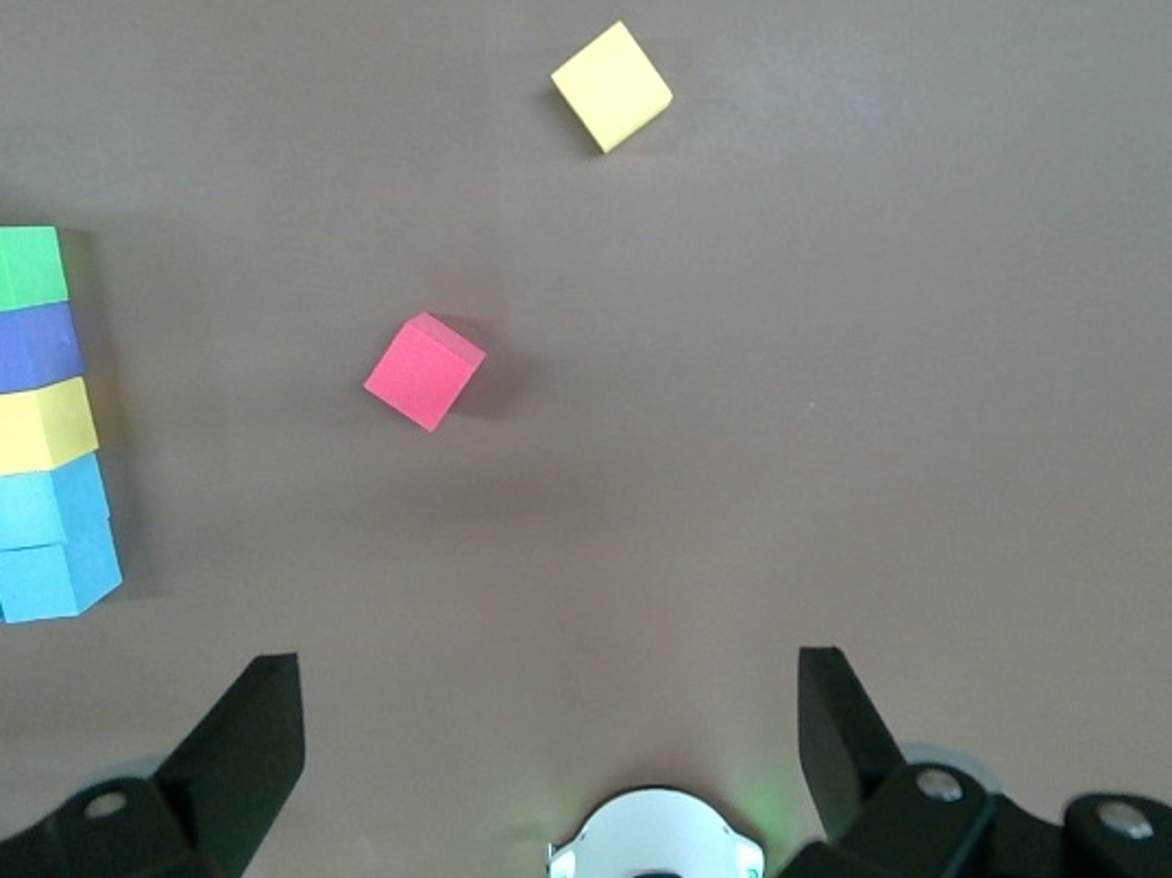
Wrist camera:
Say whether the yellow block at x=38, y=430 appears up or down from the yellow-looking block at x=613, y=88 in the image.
Down

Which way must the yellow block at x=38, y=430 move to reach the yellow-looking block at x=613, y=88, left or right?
Right

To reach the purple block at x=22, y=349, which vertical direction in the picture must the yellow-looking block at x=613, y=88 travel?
Down

